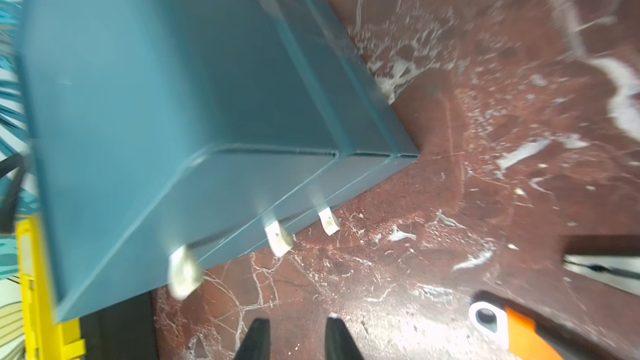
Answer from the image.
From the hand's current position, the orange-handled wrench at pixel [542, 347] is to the right.
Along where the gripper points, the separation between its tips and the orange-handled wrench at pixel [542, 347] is 0.059 m.
